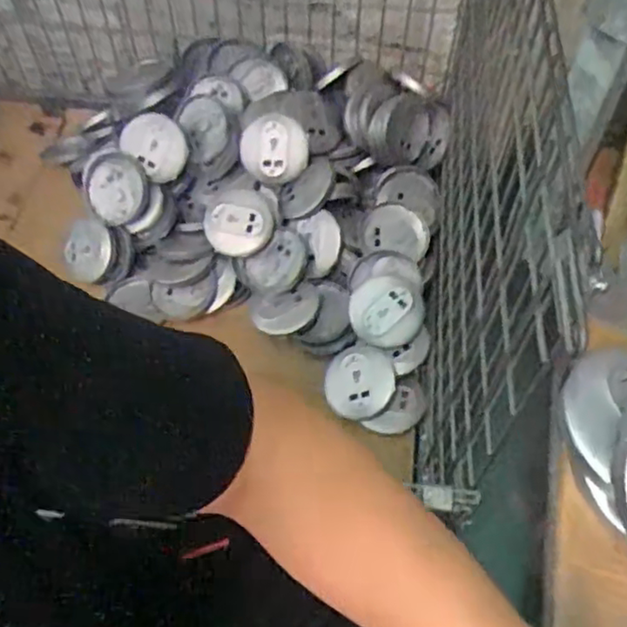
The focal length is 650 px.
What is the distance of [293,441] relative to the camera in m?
0.358

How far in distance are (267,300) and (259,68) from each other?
1.398 feet

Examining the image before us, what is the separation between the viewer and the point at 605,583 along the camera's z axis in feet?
1.417

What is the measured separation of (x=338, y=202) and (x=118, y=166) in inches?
15.73

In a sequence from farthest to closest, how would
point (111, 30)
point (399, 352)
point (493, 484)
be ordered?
1. point (111, 30)
2. point (399, 352)
3. point (493, 484)

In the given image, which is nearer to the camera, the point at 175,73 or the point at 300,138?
the point at 300,138

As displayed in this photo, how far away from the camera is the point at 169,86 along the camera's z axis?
1.222 meters

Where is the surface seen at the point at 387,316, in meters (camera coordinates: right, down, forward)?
(0.130, 0.005, 1.138)

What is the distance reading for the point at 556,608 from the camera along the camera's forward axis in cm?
42.5

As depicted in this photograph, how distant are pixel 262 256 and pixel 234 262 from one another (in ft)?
0.172

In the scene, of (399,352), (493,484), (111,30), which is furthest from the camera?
(111,30)

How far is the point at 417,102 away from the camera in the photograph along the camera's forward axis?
1.277 meters

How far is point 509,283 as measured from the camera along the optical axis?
2.093 ft

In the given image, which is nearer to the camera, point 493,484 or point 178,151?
point 493,484

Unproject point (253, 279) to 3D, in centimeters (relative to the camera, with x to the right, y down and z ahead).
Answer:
(-10.9, -6.3, 119.3)

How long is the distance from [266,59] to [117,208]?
386 millimetres

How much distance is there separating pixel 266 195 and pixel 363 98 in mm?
281

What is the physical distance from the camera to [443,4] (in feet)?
3.940

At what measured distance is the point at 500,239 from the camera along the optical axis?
70.8 cm

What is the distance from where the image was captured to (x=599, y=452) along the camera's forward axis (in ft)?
1.500

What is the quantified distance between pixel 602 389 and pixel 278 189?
2.742 ft

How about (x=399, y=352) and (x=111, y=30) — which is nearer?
(x=399, y=352)

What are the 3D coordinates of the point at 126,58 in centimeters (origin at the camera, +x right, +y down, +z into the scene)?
(-38.0, -51.8, 132.3)
